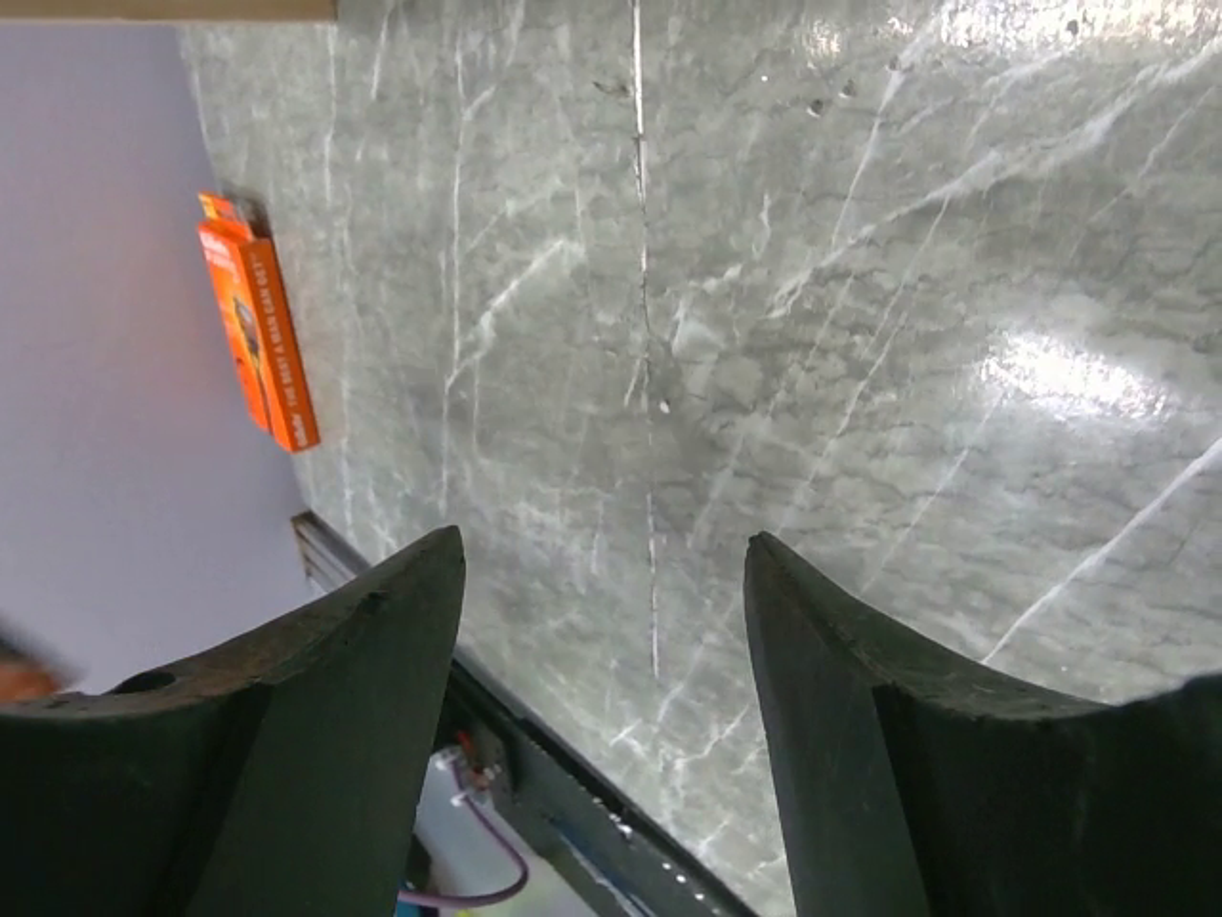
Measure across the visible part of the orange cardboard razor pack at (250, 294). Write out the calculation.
Real size ≈ 20.1 cm
Edge pixels: (225, 199), (293, 452)
Apparent size = √((293 - 225)² + (452 - 199)²) = 262 px
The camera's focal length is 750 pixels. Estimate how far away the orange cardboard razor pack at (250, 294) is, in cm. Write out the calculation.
Depth = focal length · real size / apparent size = 750 · 20.1 / 262 = 57.5 cm
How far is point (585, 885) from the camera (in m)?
0.518
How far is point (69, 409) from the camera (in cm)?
61.8
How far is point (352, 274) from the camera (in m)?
0.469
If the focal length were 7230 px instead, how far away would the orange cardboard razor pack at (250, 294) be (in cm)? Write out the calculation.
Depth = focal length · real size / apparent size = 7230 · 20.1 / 262 = 554.7 cm
